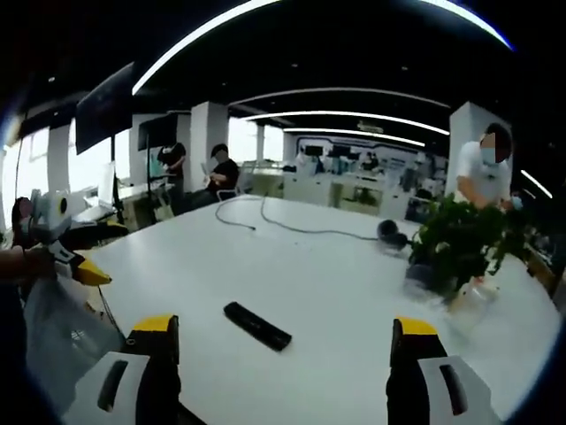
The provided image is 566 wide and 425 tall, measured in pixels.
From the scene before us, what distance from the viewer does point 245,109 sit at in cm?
424.9

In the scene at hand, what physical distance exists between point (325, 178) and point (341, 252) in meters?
2.397

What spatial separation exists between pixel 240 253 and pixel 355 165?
536.7 cm

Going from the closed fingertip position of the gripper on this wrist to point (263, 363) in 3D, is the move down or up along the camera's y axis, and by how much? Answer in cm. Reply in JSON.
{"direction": "down", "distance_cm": 16.8}

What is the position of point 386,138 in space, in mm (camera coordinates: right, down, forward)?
(3204, -2768, 4672)

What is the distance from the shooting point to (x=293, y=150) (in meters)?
5.703

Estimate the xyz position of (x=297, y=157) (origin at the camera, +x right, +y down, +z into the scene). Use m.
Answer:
(0.476, -2.243, 5.629)

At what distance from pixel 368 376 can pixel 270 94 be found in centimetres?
437.9

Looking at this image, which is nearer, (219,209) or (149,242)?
(149,242)

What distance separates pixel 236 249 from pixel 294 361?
42.6cm

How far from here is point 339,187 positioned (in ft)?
10.222

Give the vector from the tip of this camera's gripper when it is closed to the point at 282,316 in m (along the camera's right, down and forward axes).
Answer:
(-0.011, 0.127, 0.228)

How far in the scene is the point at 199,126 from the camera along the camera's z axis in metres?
3.177

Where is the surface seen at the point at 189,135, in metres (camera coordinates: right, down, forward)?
(-2.220, -2.198, 3.682)

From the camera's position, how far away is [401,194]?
2.240 metres

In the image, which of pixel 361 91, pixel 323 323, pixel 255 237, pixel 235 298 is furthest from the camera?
pixel 361 91

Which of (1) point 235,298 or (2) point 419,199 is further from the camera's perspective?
(2) point 419,199

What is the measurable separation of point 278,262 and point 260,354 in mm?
305

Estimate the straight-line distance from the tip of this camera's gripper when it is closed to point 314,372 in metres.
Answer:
0.211

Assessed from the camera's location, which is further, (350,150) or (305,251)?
(350,150)

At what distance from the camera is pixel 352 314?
356 millimetres

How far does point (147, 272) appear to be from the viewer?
438 millimetres

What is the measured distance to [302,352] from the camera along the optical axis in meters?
0.272

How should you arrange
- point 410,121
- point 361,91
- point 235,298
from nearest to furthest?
point 235,298
point 361,91
point 410,121

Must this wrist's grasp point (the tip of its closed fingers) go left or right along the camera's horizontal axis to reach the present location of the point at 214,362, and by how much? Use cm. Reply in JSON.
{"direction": "left", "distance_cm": 12.5}

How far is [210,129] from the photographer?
3233mm

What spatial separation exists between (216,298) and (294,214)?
2.216 ft
